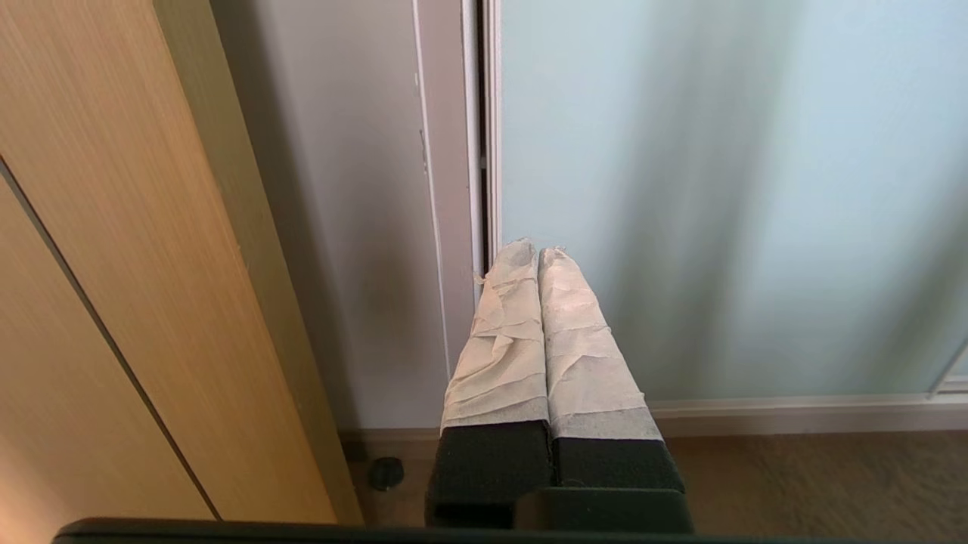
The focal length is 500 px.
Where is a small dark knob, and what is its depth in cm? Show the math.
Position in the image: (385, 473)
Endpoints: (366, 474), (404, 474)
Size in pixels = 404 − 366 = 38 px
Real size ≈ 6.6 cm
Depth = focal length × real size ÷ size in pixels = 500 × 6.6 ÷ 38 = 86.8 cm
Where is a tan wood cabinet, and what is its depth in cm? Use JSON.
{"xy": [113, 287], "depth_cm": 32.2}
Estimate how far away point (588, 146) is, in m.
0.610
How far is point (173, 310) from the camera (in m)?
0.326
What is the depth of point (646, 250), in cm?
69.8
